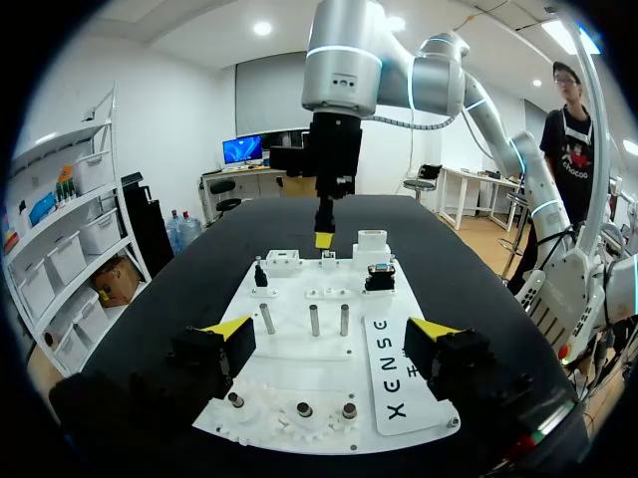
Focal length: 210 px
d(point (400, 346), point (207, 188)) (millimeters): 2816
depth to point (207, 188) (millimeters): 2333
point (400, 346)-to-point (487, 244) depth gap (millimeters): 1800
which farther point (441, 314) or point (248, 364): point (441, 314)
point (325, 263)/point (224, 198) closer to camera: point (325, 263)
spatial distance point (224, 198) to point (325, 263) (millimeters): 2782
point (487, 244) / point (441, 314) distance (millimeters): 2491
